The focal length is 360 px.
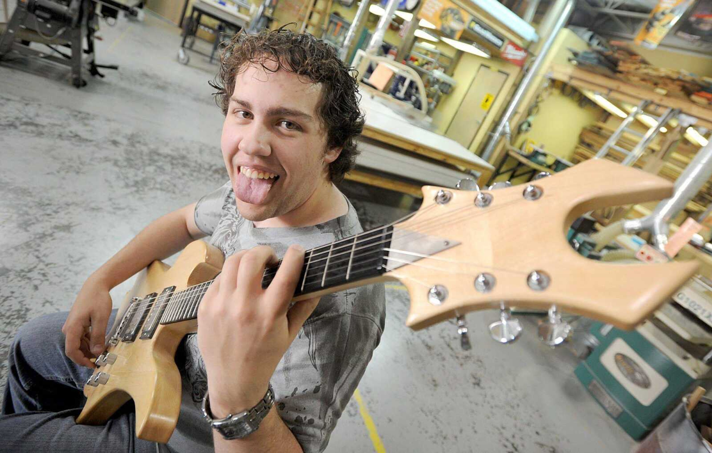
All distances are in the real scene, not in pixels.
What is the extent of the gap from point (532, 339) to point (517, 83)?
4.26m

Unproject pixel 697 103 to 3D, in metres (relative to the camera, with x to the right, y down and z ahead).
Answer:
(2.92, -1.05, 3.11)

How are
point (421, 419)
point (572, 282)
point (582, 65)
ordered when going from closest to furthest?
point (572, 282) → point (421, 419) → point (582, 65)

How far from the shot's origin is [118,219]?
2.47 m

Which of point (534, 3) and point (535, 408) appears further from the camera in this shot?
point (534, 3)

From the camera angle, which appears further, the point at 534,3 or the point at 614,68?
the point at 534,3

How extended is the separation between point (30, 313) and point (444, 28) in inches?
162

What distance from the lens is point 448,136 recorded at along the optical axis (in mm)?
7141

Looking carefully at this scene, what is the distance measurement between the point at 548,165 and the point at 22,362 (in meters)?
6.11

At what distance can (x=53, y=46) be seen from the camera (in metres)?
5.10

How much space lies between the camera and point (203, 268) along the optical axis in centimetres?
109

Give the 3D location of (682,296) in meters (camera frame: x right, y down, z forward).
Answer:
(1.98, 0.42, 2.20)

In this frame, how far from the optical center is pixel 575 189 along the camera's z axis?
567mm

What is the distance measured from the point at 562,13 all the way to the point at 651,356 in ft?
15.1

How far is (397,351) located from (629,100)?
136 inches

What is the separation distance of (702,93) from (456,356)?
9.90ft

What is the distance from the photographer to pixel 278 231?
3.45 ft

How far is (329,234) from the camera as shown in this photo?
99 cm

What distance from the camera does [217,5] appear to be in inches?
295

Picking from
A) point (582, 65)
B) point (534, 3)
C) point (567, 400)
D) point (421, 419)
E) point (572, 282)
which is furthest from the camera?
point (534, 3)

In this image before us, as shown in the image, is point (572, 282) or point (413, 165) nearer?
point (572, 282)

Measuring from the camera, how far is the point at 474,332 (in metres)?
2.89

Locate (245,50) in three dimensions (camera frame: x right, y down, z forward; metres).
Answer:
(-0.33, -0.53, 1.10)
